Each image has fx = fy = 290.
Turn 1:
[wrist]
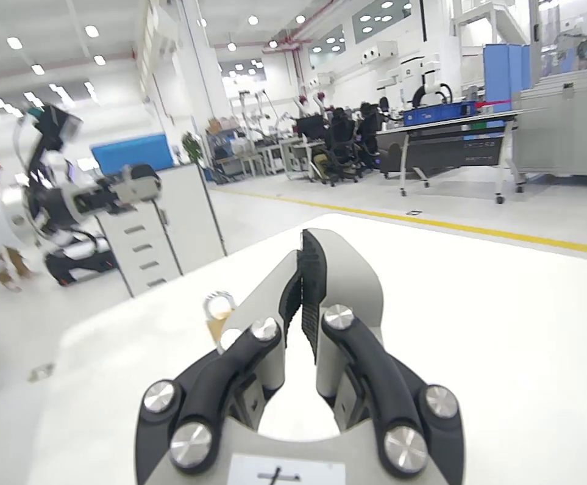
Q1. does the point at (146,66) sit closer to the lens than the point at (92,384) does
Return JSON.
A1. {"value": false}

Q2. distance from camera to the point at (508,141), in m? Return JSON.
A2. {"value_m": 2.36}

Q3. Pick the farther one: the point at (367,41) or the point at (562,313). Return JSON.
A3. {"value": "point at (367,41)"}

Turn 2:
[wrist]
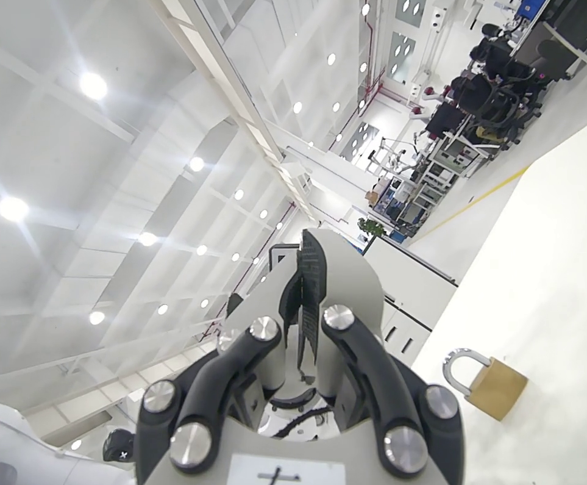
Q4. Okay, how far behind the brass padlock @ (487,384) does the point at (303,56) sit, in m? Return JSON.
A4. {"value_m": 4.52}

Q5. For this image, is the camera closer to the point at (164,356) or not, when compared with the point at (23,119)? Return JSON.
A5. {"value": false}

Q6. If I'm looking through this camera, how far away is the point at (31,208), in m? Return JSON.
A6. {"value_m": 2.62}

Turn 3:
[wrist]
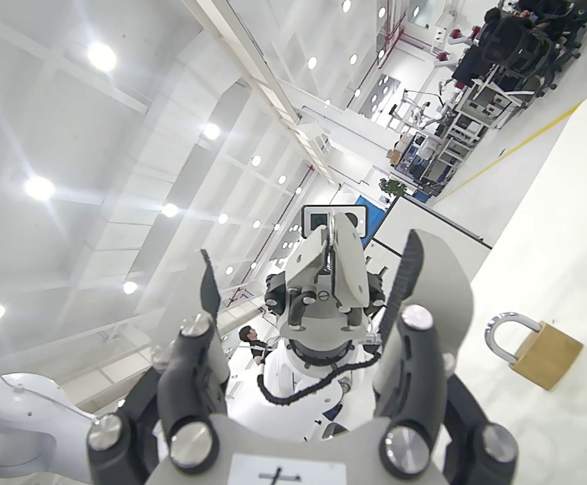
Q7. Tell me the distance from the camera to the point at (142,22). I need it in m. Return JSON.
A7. {"value_m": 2.60}

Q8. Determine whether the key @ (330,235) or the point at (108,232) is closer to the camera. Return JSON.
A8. {"value": "key @ (330,235)"}

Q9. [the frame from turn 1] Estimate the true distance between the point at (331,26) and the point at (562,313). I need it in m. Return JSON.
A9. {"value_m": 7.77}

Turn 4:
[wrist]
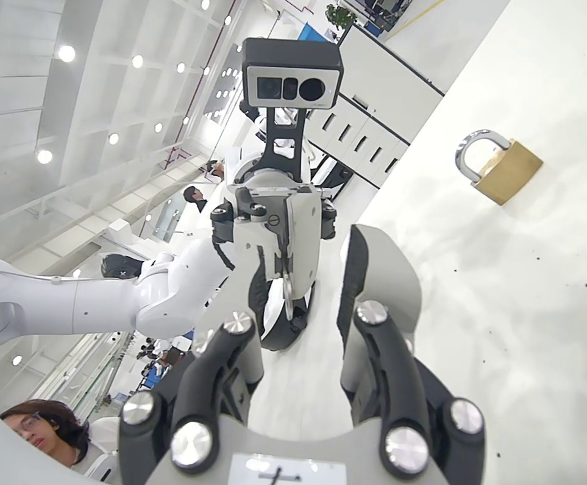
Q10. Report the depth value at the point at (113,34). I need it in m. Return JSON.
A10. {"value_m": 3.49}

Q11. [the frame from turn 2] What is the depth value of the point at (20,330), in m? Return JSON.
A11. {"value_m": 3.07}

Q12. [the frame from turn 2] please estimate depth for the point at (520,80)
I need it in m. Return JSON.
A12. {"value_m": 3.84}

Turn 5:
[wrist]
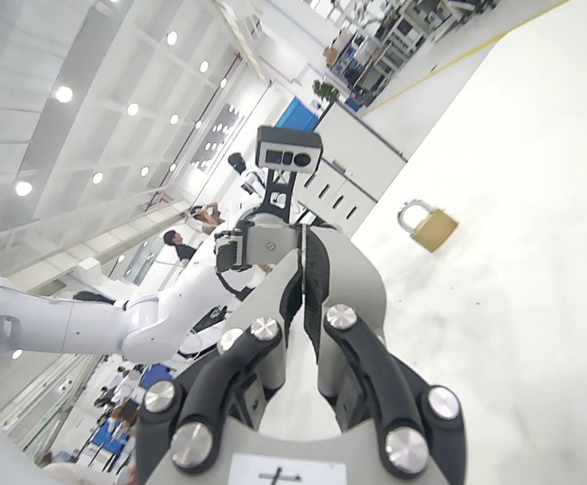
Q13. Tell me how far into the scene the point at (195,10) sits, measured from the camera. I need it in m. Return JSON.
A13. {"value_m": 4.32}

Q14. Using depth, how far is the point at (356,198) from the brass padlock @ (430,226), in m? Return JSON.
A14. {"value_m": 2.04}

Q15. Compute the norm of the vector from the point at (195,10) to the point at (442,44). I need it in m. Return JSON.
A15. {"value_m": 3.83}

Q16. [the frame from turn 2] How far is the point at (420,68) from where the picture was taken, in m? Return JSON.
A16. {"value_m": 5.91}

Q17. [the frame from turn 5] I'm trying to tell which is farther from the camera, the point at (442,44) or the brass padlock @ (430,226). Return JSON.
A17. {"value": "point at (442,44)"}

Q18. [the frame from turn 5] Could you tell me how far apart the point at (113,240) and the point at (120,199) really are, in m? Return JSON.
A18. {"value_m": 0.81}

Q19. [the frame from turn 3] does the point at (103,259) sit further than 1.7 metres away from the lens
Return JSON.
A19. {"value": true}

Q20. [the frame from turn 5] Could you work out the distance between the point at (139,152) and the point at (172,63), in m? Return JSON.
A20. {"value_m": 1.65}

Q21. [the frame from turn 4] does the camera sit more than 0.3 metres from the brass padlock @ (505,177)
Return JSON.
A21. {"value": false}

